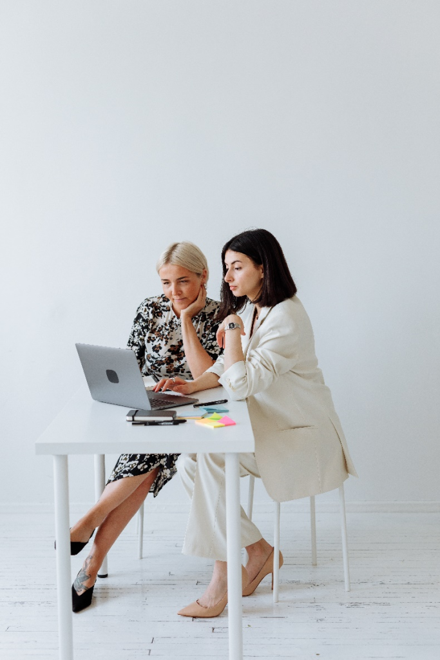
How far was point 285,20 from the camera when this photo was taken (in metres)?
2.88

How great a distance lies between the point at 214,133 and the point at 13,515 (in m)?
1.99

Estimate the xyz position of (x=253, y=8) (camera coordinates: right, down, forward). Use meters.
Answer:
(0.14, -1.39, 2.88)

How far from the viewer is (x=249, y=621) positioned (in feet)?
7.23

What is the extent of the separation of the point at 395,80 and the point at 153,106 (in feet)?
3.47

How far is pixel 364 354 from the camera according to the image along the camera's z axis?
9.99ft

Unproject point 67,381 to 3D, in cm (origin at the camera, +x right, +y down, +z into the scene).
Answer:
(-71, 24, 312)

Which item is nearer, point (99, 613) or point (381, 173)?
point (99, 613)

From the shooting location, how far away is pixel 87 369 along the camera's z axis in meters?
2.13

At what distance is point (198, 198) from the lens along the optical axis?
2.99 meters

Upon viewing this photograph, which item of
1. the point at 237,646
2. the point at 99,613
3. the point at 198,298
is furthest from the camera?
the point at 198,298

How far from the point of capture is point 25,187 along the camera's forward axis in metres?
3.02

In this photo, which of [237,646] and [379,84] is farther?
[379,84]

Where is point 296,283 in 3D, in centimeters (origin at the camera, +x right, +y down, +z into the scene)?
(34, -21, 300)

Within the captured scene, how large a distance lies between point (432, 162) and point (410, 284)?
541 mm

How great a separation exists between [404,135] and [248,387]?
1.49 m

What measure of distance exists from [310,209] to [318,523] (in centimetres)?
142

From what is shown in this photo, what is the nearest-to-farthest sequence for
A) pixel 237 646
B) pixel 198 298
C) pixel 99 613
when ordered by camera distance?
pixel 237 646, pixel 99 613, pixel 198 298

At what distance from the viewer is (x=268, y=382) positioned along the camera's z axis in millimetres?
2170

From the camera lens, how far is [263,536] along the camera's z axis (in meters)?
2.90

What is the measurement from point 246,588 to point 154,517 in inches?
34.3

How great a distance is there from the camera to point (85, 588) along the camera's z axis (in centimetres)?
229

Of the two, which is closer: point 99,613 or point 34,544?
point 99,613
